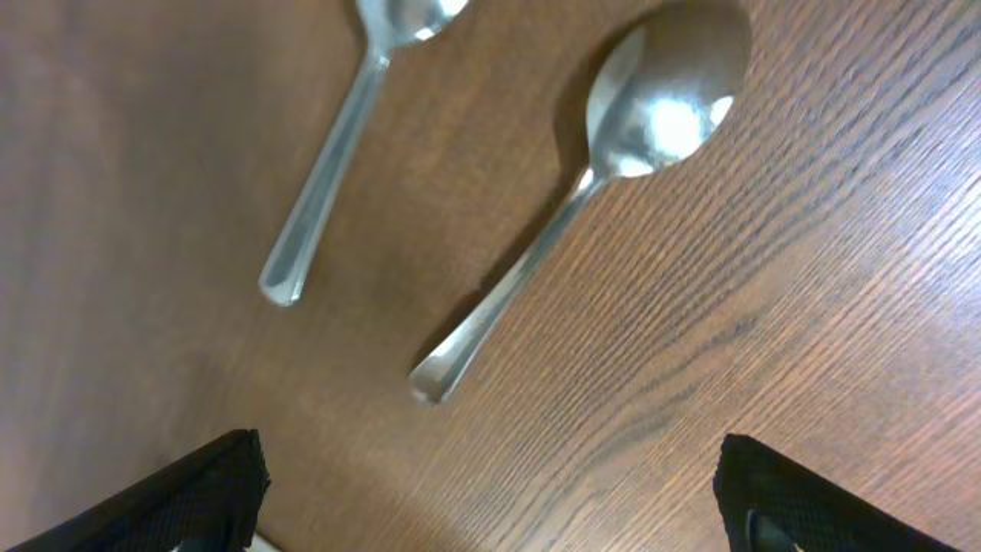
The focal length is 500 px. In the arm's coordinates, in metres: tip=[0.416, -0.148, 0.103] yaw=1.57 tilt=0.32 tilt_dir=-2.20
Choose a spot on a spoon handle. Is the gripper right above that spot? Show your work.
Spoon handle: at (287, 266)
Spot straight below the gripper: (558, 297)
Offset right in the picture ~ -0.124 m
Offset up in the picture ~ 0.005 m
Picture right, in the arm's axes = (cos(yaw), sin(yaw)) = (cos(1.57), sin(1.57)) = (0.001, 1.000)
Picture up, in the arm's axes = (-sin(yaw), cos(yaw)) = (-1.000, 0.001)
Move = offset right * picture right + offset up * picture up = -0.124 * (0.001, 1.000) + 0.005 * (-1.000, 0.001) = (-0.005, -0.124) m
New position = tip + move = (0.416, -0.148) + (-0.005, -0.124) = (0.411, -0.272) m
Length of the move = sqrt((-0.005)**2 + (-0.124)**2) = 0.124 m
Lined up (within 0.02 m)? 0.124 >= 0.02, so no
